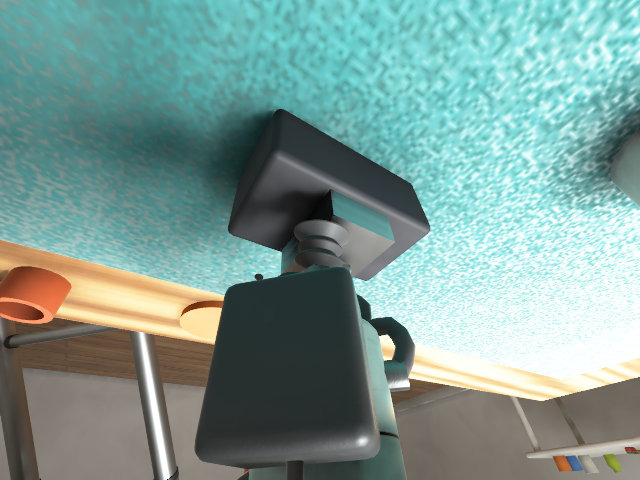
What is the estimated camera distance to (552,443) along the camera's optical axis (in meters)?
2.444

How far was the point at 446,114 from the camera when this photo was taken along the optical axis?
0.505ft

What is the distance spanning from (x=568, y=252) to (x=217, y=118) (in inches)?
11.85

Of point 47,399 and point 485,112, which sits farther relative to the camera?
point 47,399

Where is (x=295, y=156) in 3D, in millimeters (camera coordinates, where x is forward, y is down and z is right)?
(124, -36, -11)

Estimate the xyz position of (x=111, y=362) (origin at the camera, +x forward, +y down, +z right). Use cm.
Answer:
(230.1, 98.7, -168.0)

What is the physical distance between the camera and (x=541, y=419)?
8.394 feet

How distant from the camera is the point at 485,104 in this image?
0.151 metres

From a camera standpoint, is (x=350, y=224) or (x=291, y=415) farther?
(x=350, y=224)

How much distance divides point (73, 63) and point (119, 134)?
0.111 ft

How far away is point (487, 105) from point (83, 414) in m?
3.292

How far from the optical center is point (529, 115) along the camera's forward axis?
157mm

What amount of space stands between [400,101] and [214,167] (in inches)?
4.36

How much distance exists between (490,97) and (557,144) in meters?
0.061

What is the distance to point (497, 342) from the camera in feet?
1.311

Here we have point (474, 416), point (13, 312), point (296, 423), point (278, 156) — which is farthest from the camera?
point (474, 416)

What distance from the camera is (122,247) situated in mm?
217

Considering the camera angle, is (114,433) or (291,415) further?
(114,433)

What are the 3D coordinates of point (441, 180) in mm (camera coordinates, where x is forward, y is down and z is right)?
(186, -39, 79)

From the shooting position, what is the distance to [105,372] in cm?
245.5

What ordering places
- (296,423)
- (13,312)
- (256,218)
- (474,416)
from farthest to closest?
(474,416), (13,312), (256,218), (296,423)

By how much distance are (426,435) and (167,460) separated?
362.7 centimetres

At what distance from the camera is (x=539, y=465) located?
8.098ft
